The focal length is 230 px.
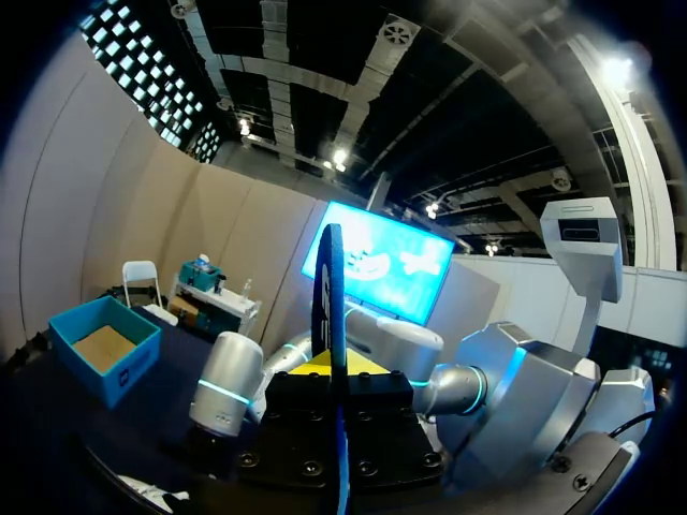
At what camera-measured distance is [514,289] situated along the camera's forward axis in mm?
2066

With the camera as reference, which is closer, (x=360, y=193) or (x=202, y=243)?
(x=202, y=243)

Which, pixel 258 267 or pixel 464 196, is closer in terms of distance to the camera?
pixel 258 267

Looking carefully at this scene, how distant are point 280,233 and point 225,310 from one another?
3.171 ft

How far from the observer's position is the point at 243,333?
5.750 feet

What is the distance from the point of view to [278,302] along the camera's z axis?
2.26m

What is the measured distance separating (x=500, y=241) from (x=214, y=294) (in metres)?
8.46

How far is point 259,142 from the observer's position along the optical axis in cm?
682.5

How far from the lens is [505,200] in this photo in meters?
5.05

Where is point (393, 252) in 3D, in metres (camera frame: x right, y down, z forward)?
(0.381, -0.074, 1.644)

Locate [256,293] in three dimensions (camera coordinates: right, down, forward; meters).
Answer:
(-0.904, 0.324, 2.265)

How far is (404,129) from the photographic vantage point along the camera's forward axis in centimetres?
468.8

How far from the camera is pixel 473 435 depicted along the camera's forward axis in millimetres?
329

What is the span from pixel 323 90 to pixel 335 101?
49.1cm

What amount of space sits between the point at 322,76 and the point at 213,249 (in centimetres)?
425.1

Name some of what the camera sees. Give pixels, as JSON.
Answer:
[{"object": "insole", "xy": [333, 322]}]

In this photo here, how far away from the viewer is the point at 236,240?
89.72 inches

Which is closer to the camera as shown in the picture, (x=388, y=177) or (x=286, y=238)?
(x=286, y=238)
